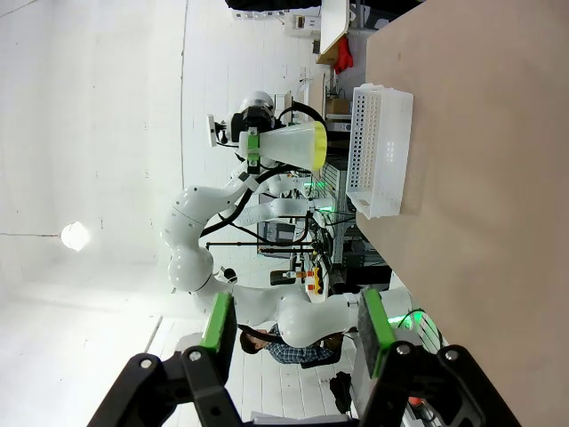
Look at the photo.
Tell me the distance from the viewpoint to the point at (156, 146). 4.10 m
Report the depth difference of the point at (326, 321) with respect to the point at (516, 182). 0.51 m
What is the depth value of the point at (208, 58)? 3.86 m
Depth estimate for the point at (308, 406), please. 2.66 m
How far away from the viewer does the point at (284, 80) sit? 4.15 m
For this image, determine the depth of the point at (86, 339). 3.14 m
